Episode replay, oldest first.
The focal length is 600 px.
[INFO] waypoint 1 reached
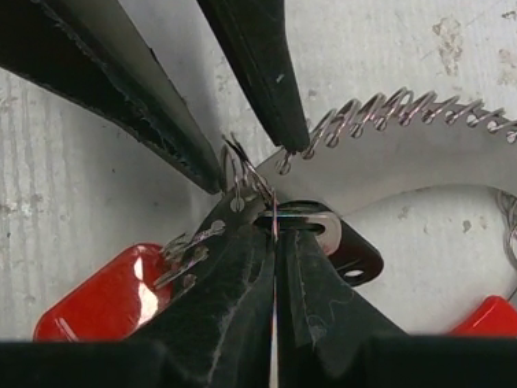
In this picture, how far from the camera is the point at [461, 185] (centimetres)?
20.3 cm.
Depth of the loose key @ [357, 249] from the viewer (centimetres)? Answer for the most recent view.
16.3 cm.
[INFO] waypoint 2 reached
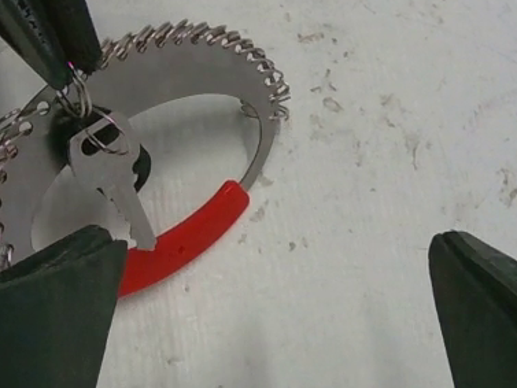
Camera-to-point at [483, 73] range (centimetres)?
33.0 cm.
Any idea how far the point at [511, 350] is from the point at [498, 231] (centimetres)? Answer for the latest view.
21.9 cm.
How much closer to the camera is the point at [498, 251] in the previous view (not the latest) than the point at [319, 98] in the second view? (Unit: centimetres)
9.3 cm.
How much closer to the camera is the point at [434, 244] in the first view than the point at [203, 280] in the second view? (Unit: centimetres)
5.2 cm.
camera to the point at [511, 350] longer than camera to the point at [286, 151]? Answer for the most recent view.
Nope.
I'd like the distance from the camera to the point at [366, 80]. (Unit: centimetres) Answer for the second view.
30.6 cm.
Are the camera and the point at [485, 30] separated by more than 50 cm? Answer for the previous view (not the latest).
Nope.
